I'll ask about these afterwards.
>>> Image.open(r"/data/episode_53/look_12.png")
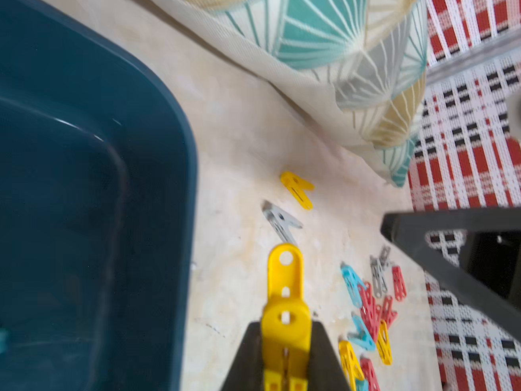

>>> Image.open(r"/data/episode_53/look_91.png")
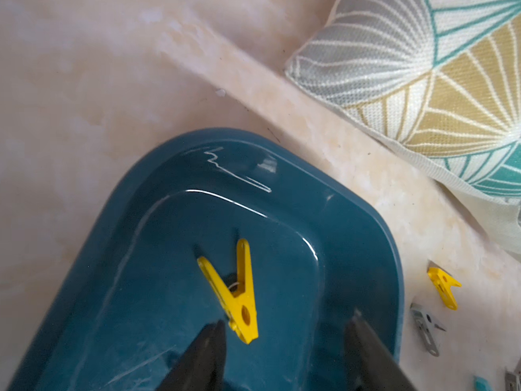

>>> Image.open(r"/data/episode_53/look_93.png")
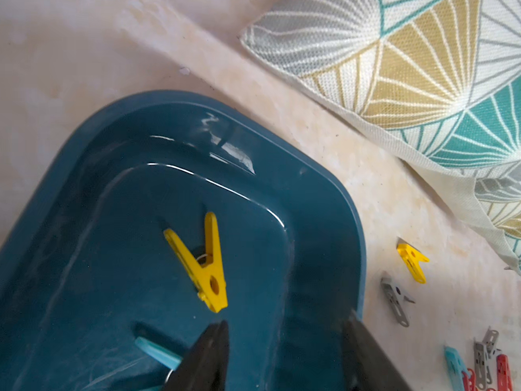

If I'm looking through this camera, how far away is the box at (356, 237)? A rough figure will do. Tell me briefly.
It's about 0.17 m away.

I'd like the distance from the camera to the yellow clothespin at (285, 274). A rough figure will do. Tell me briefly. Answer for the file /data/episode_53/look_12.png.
Close to 0.09 m.

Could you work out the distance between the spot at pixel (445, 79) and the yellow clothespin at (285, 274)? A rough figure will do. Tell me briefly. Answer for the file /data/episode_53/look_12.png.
Roughly 0.87 m.

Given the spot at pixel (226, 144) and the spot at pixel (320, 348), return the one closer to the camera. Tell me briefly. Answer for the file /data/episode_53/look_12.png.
Looks like the spot at pixel (320, 348).

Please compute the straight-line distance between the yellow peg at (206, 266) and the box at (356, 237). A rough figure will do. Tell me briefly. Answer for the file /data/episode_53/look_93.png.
The distance is about 0.10 m.

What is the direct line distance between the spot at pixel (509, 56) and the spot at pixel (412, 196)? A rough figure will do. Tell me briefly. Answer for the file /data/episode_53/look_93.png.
0.20 m

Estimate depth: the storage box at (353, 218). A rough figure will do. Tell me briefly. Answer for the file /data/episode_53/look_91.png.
0.16 m from the camera.

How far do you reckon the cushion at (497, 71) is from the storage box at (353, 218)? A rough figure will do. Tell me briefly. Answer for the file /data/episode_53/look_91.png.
Just about 0.10 m.

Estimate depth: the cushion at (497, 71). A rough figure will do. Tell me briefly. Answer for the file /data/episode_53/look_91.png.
Depth: 0.13 m.

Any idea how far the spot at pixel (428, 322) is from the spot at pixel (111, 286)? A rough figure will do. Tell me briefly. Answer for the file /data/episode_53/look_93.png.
That's roughly 0.35 m.

